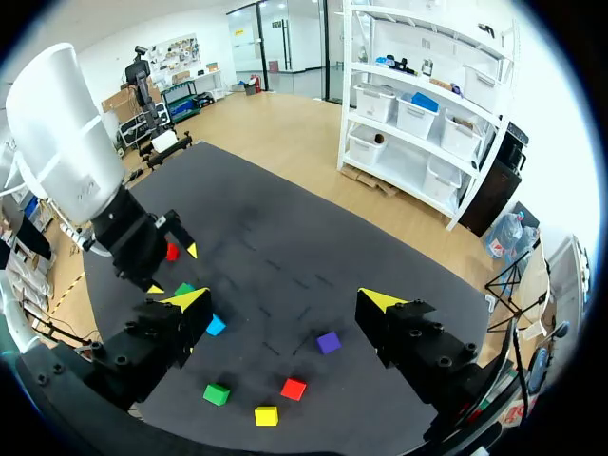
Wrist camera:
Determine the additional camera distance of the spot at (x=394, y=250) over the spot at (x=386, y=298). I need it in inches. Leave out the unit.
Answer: 12
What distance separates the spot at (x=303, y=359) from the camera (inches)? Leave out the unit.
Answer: 11
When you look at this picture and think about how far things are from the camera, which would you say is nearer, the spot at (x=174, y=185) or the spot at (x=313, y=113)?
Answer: spot at (x=174, y=185)
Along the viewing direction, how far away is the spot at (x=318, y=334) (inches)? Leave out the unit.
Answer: 12
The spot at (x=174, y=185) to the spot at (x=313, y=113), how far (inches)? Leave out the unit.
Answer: 101
